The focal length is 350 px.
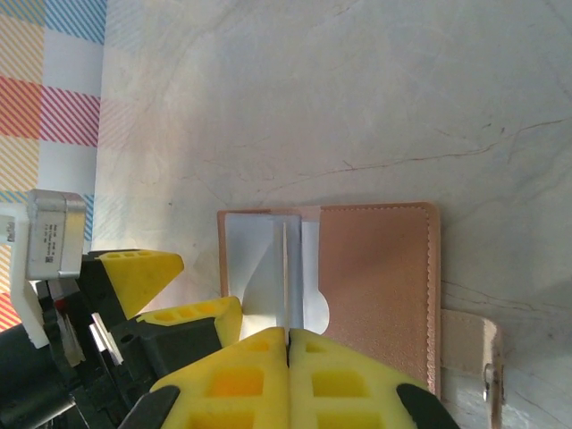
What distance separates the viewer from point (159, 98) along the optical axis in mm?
362

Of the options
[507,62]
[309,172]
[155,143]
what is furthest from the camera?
[155,143]

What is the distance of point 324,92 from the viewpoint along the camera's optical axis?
0.600 ft

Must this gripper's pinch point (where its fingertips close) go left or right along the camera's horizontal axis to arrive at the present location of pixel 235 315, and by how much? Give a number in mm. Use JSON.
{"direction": "left", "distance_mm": 29}

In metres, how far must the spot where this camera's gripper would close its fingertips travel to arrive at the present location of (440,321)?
0.07

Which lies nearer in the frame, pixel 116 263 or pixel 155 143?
pixel 116 263

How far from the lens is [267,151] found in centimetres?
22.0

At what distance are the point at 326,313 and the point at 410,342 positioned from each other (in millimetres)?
44

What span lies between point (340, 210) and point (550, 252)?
85mm

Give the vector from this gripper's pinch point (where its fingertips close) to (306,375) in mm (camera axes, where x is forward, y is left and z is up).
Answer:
(-25, -3, 4)

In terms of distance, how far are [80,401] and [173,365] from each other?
0.160 feet

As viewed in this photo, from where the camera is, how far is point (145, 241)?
0.39 metres

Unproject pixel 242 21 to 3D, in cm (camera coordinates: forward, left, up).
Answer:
(24.4, 2.7, 13.6)

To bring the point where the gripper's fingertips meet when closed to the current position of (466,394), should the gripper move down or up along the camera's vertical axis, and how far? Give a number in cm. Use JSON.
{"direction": "down", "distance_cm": 3.0}

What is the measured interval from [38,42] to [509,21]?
65.3 centimetres

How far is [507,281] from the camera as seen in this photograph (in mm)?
117

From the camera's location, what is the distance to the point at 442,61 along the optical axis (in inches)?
5.32

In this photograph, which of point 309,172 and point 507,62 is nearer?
point 507,62

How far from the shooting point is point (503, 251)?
118 mm

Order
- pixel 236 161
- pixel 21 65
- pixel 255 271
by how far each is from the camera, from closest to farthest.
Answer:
1. pixel 255 271
2. pixel 236 161
3. pixel 21 65

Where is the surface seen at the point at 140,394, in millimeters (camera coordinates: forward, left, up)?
(170, 69, -87)

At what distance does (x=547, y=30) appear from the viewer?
110mm

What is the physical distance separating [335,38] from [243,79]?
0.08 metres

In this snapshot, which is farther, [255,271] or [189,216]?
[189,216]

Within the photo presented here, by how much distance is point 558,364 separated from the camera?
0.11 m

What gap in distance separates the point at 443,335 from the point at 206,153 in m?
0.21

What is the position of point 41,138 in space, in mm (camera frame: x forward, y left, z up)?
(564, 390, 126)
